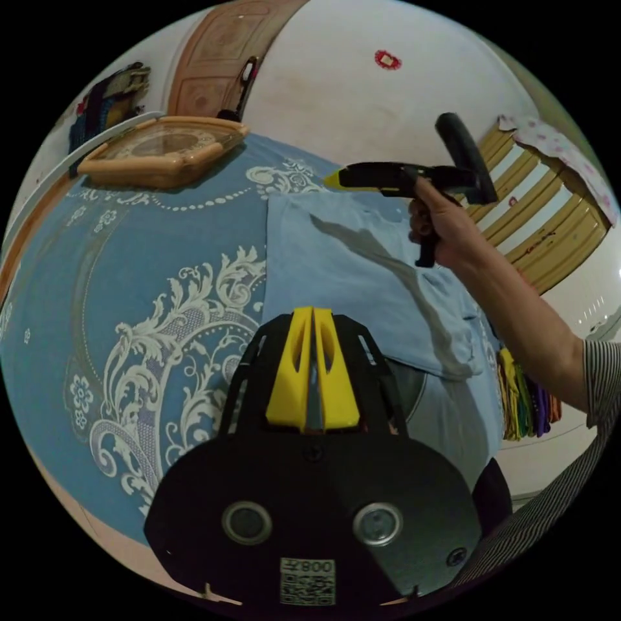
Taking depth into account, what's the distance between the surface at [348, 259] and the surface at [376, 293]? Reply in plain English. The distance of the surface at [348, 259] from the surface at [376, 293] is about 7.5 centimetres.
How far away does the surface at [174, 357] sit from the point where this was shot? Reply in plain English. The surface at [174, 357] appears at a camera distance of 15.0 centimetres.
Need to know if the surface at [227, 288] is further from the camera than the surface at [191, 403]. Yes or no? Yes
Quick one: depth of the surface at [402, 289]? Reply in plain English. The camera sees the surface at [402, 289] at a depth of 29.7 centimetres.
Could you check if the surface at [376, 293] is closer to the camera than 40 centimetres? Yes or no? Yes
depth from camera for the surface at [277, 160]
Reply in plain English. In camera coordinates, the surface at [277, 160] has a depth of 38.7 centimetres.
